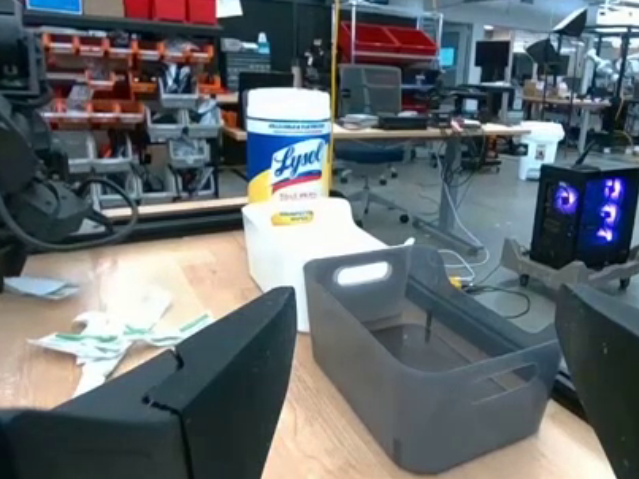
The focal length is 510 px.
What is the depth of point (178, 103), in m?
2.180
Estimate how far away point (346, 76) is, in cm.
323.7
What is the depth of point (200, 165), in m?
2.330
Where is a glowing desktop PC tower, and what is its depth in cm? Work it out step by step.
Location: (587, 213)
Opposite edges: (577, 260), (592, 166)
Size in the image = sqrt((592 - 577)**2 + (260 - 166)**2) = 95 px
Real size ~ 45.5 cm
Distance from the camera = focal length * real size / size in the image = 510 * 45.5 / 95 = 244.3 cm
